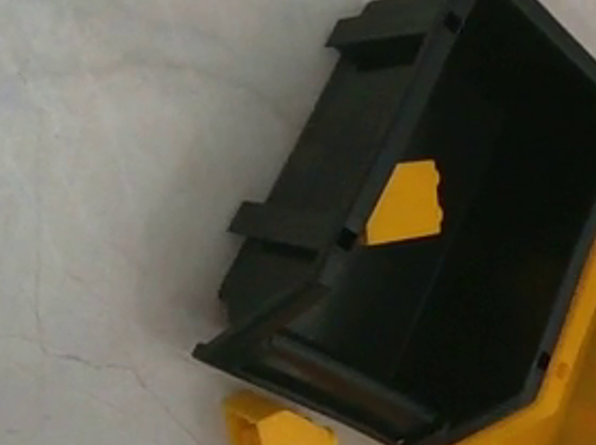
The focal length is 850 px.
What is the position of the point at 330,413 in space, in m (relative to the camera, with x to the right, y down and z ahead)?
(0.014, 0.076, 0.343)

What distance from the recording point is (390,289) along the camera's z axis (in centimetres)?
39.1

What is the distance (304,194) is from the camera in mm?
328

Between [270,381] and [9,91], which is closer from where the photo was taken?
[9,91]

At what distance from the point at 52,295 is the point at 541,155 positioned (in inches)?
8.69

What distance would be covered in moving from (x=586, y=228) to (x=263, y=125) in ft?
0.468

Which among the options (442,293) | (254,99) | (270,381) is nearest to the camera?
(270,381)

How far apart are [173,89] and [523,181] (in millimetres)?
167

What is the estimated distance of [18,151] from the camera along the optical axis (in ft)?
1.001

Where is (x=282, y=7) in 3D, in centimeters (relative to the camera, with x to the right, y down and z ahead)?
(-0.6, -9.1, 35.3)

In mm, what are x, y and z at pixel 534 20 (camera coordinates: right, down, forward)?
(94, -80, 323)

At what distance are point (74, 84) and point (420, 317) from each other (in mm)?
188

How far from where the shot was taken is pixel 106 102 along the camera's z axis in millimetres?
320

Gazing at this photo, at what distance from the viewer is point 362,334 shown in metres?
0.385

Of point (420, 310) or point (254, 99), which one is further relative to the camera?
point (420, 310)

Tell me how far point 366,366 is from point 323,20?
15.6 centimetres

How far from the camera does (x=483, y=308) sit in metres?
0.371

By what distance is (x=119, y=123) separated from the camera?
1.058 feet

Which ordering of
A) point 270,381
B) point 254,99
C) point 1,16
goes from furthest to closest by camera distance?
point 254,99
point 270,381
point 1,16

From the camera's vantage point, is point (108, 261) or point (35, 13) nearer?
point (35, 13)

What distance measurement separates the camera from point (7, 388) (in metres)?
0.311

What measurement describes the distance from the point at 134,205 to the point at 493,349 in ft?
0.520

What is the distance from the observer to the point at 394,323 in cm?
39.3
